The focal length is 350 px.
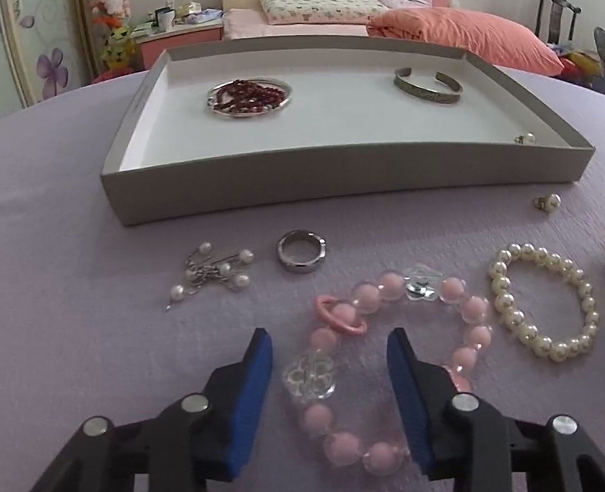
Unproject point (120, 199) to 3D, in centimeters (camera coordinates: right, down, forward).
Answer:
(-9.0, -2.3, 15.2)

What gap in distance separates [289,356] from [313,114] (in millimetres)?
181

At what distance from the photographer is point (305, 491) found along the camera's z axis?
92mm

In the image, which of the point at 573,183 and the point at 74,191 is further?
the point at 573,183

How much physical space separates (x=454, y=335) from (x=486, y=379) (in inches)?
0.93

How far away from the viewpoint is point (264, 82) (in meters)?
0.276

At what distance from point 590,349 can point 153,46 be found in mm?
1979

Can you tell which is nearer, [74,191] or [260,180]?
[260,180]

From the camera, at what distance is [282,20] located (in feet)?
4.638

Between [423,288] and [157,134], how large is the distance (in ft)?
0.663

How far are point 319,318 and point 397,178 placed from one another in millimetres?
88

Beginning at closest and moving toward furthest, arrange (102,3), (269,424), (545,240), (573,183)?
(269,424), (545,240), (573,183), (102,3)

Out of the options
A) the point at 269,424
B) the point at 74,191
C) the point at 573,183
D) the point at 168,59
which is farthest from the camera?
the point at 168,59

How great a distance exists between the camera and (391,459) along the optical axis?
0.092 meters

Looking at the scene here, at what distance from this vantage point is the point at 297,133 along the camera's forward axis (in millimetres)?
223

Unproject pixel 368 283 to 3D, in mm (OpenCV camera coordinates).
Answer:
(27, 15, 138)

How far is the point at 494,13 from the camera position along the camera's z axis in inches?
76.60

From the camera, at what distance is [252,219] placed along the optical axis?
171 mm

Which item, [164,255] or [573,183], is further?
[573,183]

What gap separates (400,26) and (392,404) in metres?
1.321

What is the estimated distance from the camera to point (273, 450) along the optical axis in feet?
0.334

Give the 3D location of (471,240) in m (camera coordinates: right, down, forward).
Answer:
(0.088, -0.003, 0.165)

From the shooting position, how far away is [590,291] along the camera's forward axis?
5.32 inches
